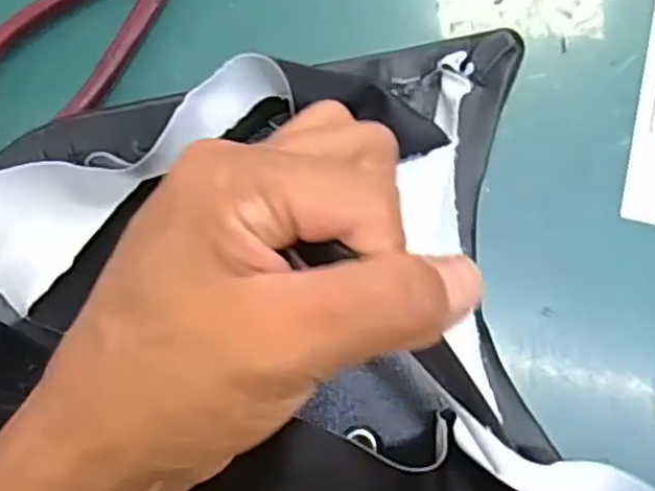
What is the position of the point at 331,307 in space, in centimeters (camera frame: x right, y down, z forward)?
(0.0, 1.2, 15.0)

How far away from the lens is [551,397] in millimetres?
291

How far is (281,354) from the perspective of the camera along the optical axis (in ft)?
0.48

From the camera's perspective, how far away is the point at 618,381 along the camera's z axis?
292mm

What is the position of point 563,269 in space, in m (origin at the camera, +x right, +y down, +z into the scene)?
(0.086, 0.008, 0.296)

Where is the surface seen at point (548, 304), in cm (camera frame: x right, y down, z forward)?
(8.0, 2.1, 29.4)

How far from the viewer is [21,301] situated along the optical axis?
22.0 centimetres

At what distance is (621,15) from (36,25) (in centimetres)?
23.4

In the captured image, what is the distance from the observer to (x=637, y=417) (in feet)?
0.96

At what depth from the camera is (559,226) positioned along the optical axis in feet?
0.97

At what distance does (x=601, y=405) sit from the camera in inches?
11.47

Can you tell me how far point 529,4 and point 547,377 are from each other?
147mm

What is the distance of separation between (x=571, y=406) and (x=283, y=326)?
177mm

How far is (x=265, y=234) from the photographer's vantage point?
16.3 centimetres

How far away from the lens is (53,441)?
0.16 metres

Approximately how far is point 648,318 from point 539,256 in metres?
0.04
